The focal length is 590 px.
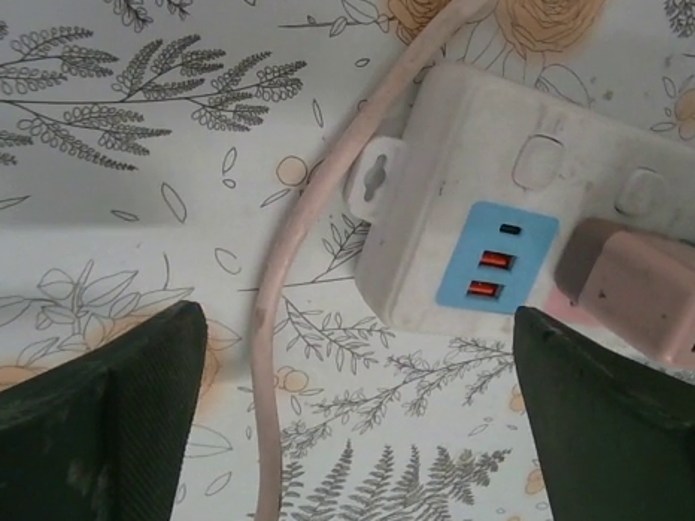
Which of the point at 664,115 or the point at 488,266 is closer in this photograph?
the point at 488,266

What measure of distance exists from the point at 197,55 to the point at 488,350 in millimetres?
155

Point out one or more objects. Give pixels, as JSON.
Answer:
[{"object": "pink cord", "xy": [270, 290]}]

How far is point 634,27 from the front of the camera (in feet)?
0.628

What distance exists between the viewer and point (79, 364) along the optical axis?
0.102 metres

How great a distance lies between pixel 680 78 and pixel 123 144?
192mm

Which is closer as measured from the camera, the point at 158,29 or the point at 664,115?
the point at 158,29

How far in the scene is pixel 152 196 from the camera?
16.4cm

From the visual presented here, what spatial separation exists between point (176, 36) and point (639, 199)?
0.146 m

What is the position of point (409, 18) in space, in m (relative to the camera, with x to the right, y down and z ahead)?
(0.018, -0.069, 0.165)

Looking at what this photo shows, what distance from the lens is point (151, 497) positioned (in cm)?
11.3

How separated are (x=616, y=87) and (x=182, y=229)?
154 millimetres

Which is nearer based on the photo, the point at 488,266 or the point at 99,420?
the point at 99,420

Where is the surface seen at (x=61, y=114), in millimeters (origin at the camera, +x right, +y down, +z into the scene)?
(-72, -37, 147)

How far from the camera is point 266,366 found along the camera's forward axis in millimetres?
190

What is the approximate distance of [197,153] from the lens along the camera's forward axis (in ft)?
0.533

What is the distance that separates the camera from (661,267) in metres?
0.154

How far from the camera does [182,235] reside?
171mm
